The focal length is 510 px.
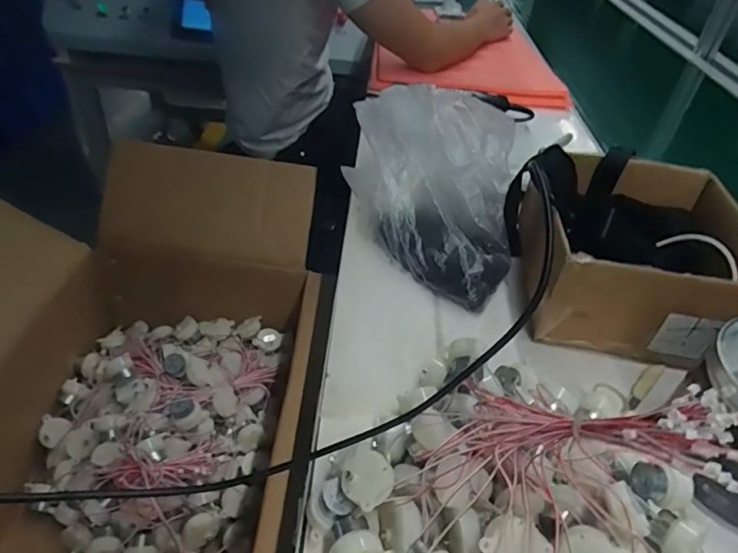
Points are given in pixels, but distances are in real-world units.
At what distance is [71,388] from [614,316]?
586 mm

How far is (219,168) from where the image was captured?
0.647m

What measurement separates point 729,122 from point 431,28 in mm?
880

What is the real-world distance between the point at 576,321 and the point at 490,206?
15.0 cm

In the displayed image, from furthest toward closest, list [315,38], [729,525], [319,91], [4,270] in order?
[319,91] > [315,38] > [4,270] > [729,525]

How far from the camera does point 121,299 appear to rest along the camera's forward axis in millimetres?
656

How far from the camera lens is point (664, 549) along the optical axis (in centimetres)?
33.1

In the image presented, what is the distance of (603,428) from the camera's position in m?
0.261

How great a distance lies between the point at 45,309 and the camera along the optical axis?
630 mm

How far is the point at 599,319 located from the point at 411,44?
82.2 cm

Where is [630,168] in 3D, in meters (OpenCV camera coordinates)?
(0.281, -0.116, 0.550)

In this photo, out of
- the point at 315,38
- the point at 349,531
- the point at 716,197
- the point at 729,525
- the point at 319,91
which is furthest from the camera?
the point at 319,91

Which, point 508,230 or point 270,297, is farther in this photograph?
point 270,297

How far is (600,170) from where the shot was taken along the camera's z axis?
56.8cm

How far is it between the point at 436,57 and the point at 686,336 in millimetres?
867

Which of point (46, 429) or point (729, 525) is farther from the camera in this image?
point (46, 429)

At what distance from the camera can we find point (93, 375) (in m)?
0.621

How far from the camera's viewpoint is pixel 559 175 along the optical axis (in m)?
0.504

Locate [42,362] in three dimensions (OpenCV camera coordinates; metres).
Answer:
(-0.420, 0.110, 0.660)

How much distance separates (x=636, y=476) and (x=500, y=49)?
989 millimetres

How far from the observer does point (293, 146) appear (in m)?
1.131

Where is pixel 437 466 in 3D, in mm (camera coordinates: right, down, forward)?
(43, 121, 325)

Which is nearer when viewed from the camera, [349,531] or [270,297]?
[349,531]
